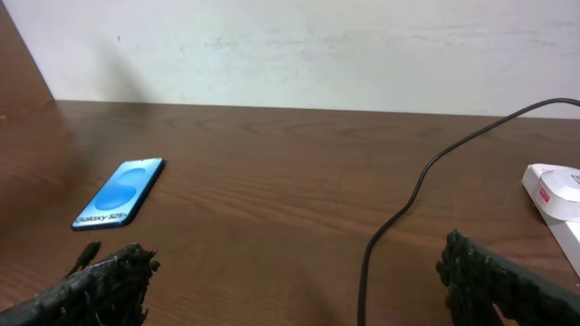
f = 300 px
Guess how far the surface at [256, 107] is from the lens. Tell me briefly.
The surface at [256, 107] is at a depth of 67.9 centimetres.
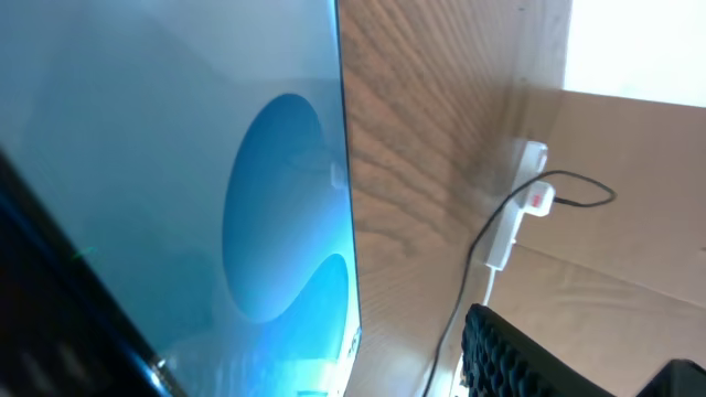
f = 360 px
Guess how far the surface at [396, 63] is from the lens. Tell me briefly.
The surface at [396, 63] is at a depth of 12.8 centimetres.
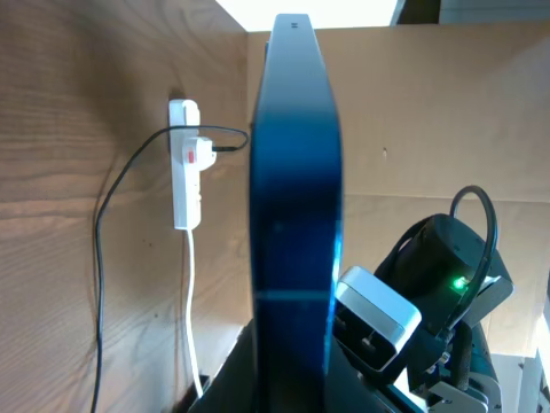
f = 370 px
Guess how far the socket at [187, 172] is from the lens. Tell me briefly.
The socket at [187, 172] is at a depth of 59.2 centimetres.
